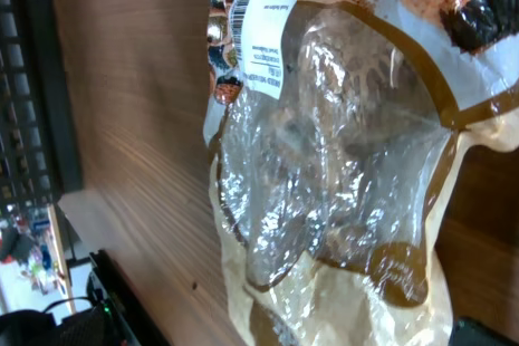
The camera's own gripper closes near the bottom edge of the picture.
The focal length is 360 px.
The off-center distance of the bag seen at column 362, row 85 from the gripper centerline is 2.5 cm to the right.
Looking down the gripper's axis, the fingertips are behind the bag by 3.9 cm.
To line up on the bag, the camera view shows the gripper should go up.
